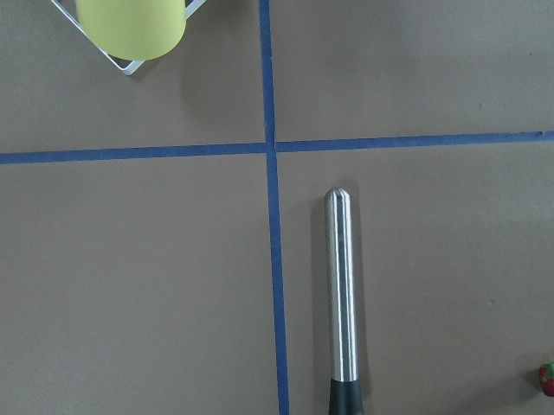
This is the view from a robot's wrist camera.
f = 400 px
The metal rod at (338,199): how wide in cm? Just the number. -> 2.2
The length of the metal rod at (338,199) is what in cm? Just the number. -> 17.3
